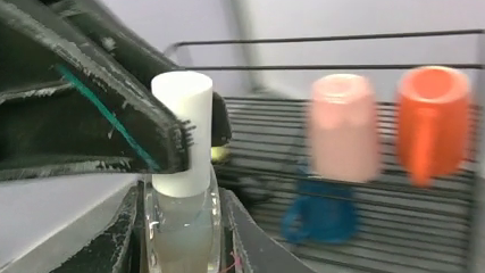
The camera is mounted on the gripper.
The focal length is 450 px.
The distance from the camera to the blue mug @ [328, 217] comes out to 0.588 meters.
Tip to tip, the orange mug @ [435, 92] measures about 0.118 meters.
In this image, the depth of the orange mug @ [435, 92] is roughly 0.439 meters.
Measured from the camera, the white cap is 0.107 meters away.
